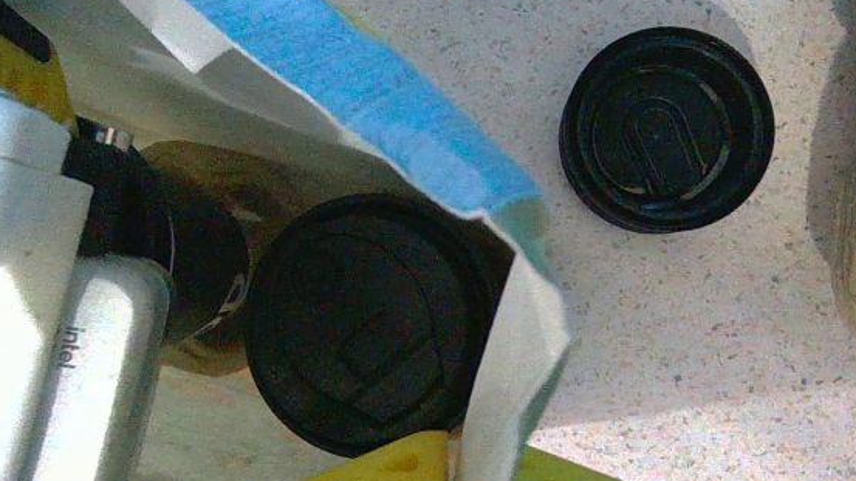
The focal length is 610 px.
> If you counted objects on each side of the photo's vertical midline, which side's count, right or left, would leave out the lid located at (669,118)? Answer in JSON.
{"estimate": "left"}
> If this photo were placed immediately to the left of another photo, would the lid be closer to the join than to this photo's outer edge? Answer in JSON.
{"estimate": "yes"}
